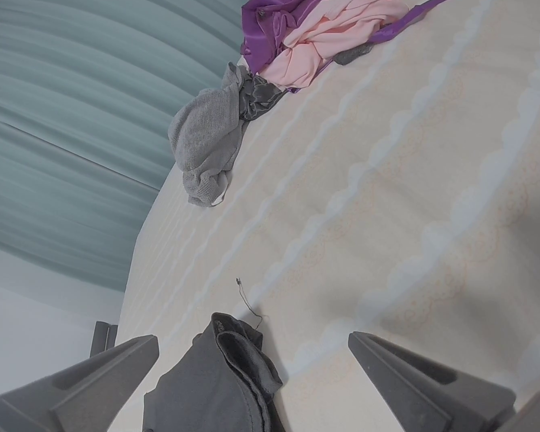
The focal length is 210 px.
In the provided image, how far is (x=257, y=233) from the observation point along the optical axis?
231 mm

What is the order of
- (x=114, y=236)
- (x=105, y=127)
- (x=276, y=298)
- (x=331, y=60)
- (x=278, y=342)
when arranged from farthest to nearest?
1. (x=114, y=236)
2. (x=105, y=127)
3. (x=331, y=60)
4. (x=276, y=298)
5. (x=278, y=342)

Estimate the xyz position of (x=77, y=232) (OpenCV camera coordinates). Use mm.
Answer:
(-1849, 125, 1537)

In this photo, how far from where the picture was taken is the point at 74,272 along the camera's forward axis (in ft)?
5.807

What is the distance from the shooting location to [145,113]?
122.3cm

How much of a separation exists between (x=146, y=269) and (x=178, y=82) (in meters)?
1.201

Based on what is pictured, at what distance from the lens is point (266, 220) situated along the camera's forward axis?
0.746ft

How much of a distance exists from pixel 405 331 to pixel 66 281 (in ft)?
9.872

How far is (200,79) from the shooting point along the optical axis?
121.4cm

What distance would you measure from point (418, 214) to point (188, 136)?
0.369m

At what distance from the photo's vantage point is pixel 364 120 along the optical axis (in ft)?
0.571

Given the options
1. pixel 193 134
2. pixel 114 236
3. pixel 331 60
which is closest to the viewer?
pixel 331 60

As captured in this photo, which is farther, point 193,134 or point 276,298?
point 193,134

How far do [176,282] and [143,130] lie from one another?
1.378 metres

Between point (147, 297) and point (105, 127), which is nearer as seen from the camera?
point (147, 297)

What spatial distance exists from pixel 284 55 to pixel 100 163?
1.673 m

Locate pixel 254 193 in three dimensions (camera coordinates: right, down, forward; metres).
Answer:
(-0.019, -0.028, 0.270)

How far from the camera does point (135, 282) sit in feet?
2.613

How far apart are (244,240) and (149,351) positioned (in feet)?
0.582

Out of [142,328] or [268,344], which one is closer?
[268,344]

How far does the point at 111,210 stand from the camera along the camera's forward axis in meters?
1.546

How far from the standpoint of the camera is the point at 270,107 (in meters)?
0.346

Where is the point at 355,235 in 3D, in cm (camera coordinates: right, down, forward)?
(5.9, 1.3, 14.1)
